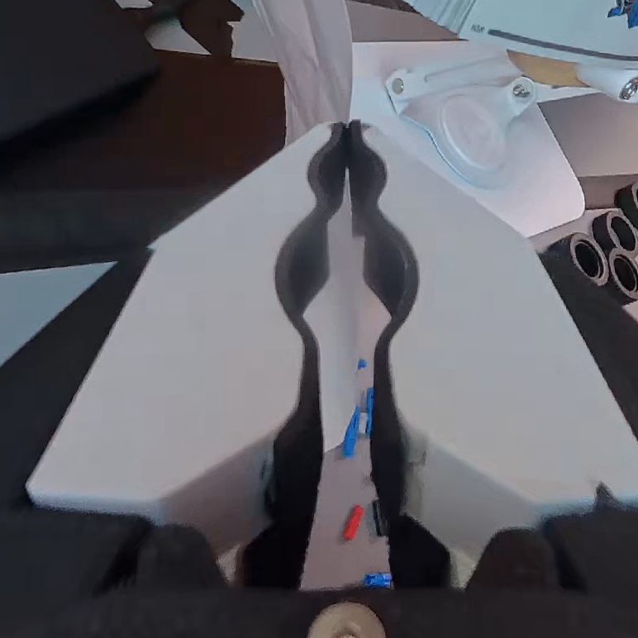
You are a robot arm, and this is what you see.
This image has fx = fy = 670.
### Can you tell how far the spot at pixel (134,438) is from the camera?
2.9 inches

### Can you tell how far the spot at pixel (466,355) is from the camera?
3.2 inches

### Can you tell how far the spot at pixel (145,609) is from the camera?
2.3 inches

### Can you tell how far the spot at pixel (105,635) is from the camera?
2.3 inches

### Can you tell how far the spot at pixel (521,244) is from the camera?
3.8 inches

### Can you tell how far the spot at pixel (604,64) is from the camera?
10.3 inches

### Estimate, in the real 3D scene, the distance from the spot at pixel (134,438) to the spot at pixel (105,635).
0.8 inches

